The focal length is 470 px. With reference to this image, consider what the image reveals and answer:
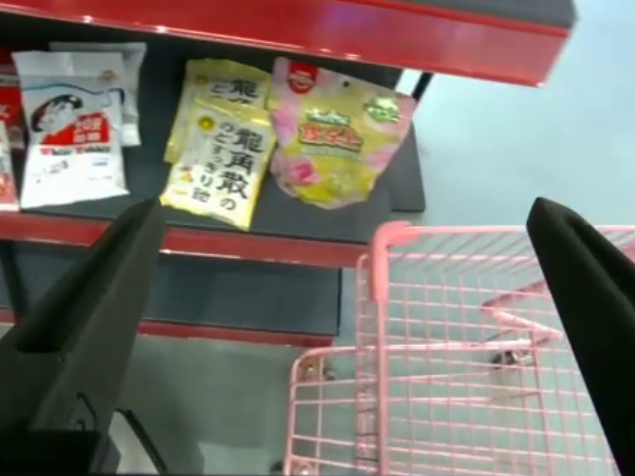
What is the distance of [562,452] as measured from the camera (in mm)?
1070

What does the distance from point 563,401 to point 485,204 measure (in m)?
0.592

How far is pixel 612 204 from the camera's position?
1534mm

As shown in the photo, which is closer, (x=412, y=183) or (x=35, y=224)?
(x=35, y=224)

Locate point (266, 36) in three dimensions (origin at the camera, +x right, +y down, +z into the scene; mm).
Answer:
(-35, -136, 320)

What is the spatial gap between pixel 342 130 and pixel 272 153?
0.162 m

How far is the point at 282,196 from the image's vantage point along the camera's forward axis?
2.284 ft

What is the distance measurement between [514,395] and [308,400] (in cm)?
47.3

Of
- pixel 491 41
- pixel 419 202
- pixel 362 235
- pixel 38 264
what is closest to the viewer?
pixel 491 41

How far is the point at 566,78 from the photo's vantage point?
1701 mm

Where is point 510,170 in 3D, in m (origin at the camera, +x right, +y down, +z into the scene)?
(0.609, -0.211, 1.515)

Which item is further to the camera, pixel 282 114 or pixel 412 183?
pixel 412 183

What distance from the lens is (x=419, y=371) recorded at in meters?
1.086

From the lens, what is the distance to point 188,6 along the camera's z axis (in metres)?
0.301

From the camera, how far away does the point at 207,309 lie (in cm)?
99.9

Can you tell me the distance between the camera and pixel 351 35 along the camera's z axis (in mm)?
320

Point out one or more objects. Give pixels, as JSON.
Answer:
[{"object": "pink wire cart", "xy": [453, 361]}]

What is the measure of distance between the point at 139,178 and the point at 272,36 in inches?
16.49
